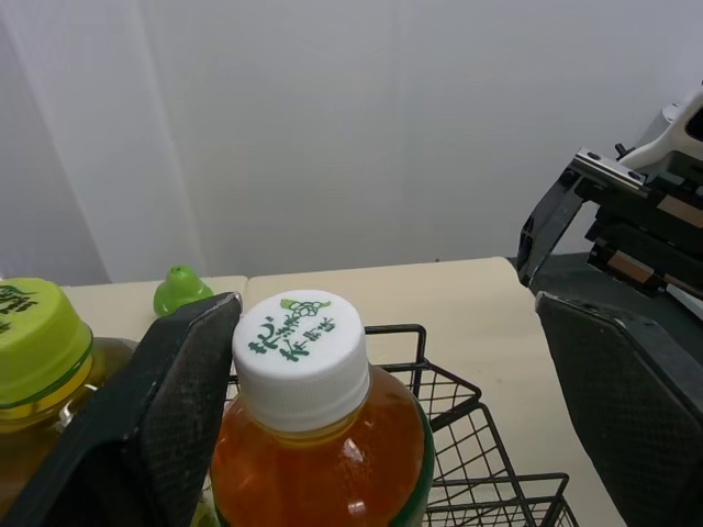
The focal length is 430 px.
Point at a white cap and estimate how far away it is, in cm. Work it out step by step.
Location: (299, 345)
Edges: (292, 291), (310, 429)
Apparent size = √((310 − 292)² + (429 − 291)²) = 139 px
True size ≈ 2.9 cm
Distance from the camera = focal length × true size / apparent size = 430 × 2.9 / 139 = 9.0 cm
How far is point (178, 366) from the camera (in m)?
0.065
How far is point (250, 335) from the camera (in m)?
0.085
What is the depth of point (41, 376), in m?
0.107
